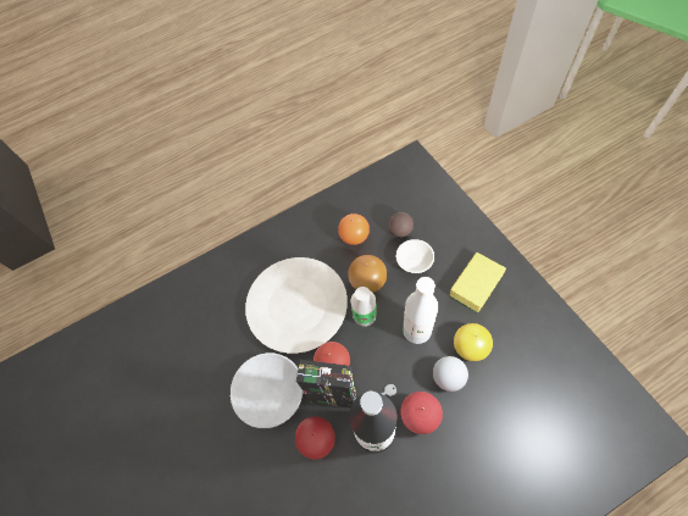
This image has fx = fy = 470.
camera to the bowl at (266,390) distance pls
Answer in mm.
964 millimetres
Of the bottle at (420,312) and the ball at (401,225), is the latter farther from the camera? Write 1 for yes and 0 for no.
1
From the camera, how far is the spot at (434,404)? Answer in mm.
872 millimetres
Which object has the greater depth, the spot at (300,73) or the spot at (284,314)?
the spot at (300,73)
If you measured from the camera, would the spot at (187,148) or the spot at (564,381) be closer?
the spot at (564,381)
